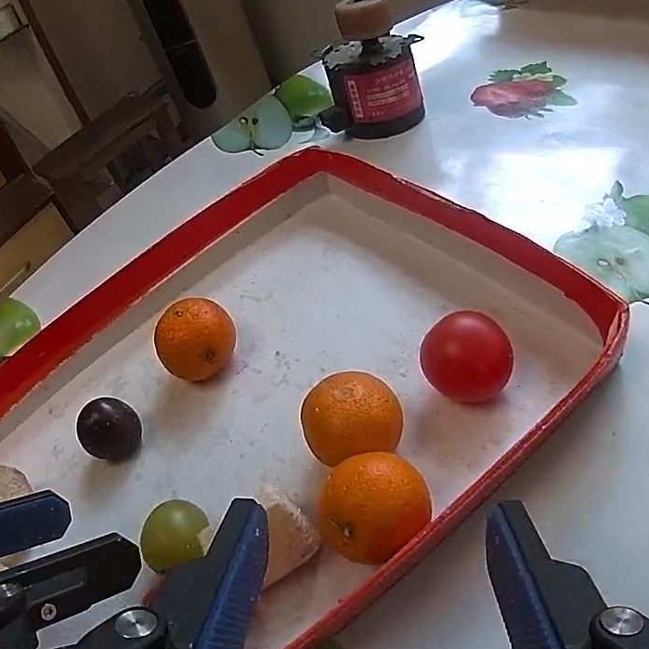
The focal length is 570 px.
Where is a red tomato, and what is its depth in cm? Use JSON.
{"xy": [467, 356], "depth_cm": 19.3}
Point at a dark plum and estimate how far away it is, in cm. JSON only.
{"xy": [109, 428], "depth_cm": 21.7}
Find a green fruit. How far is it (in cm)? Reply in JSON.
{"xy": [174, 533], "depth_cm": 17.8}
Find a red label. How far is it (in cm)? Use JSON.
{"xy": [374, 84], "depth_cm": 32.2}
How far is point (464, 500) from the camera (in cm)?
15.7
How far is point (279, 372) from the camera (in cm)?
24.0
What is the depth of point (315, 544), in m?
0.178
